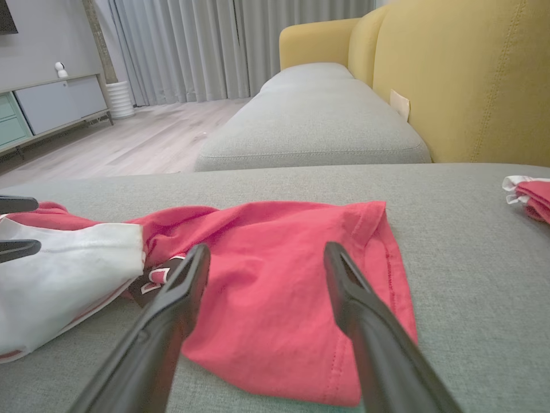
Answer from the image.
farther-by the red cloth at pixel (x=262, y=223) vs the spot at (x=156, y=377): 0.2 meters.
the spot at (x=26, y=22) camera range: 2.3 meters.
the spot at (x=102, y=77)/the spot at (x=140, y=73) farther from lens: The spot at (x=140, y=73).
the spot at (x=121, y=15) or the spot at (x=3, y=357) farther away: The spot at (x=121, y=15).
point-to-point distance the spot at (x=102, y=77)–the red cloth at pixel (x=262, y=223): 3.3 meters.
